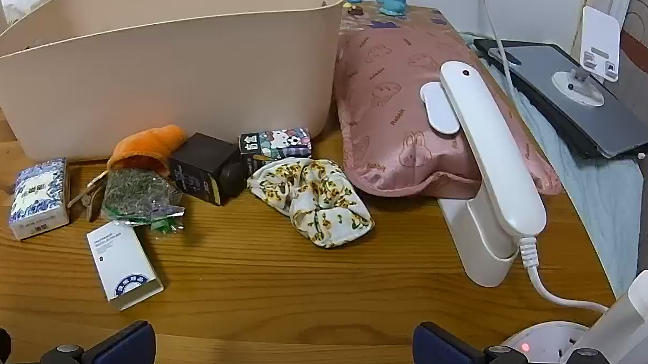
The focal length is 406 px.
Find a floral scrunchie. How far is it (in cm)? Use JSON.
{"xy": [314, 198], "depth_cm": 25.6}
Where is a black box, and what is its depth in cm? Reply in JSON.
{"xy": [206, 171], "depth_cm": 26.0}
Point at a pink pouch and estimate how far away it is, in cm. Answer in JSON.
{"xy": [416, 112], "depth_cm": 25.3}
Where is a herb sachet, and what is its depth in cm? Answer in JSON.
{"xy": [138, 191], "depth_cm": 25.3}
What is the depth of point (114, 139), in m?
0.29
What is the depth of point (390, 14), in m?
0.56
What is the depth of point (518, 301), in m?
0.23
